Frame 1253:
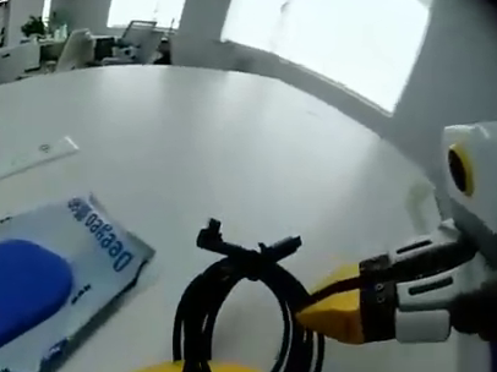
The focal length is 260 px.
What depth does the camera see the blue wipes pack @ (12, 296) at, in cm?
about 10.4 centimeters
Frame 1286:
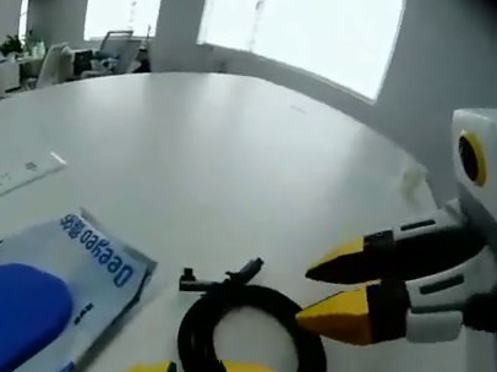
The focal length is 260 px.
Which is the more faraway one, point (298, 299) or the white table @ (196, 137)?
the white table @ (196, 137)
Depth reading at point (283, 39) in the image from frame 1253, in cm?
about 212.4 centimeters
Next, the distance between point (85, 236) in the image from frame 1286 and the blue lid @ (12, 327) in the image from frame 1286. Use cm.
about 8.9 centimeters
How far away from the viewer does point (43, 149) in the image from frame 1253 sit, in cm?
about 26.3 centimeters
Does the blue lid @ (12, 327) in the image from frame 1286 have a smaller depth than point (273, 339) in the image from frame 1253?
yes
